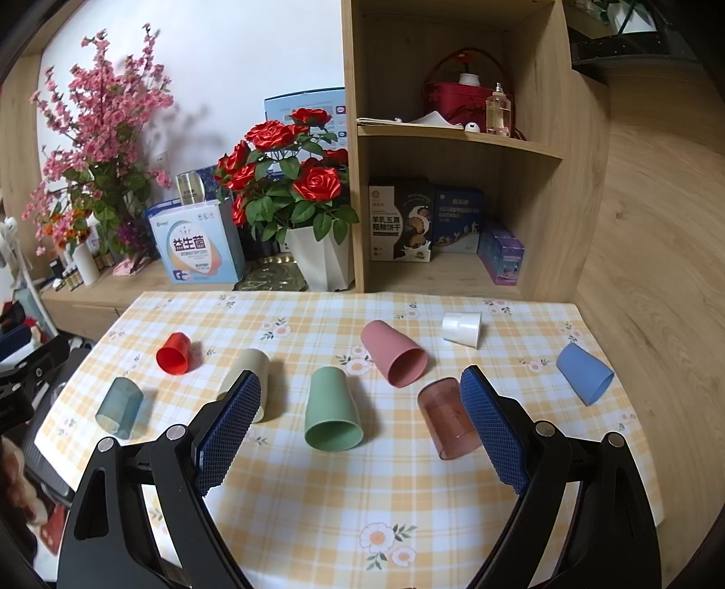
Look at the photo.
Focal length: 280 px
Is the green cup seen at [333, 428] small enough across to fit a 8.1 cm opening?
Yes
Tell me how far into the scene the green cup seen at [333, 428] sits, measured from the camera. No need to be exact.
The green cup seen at [333, 428] sits about 35 cm away.
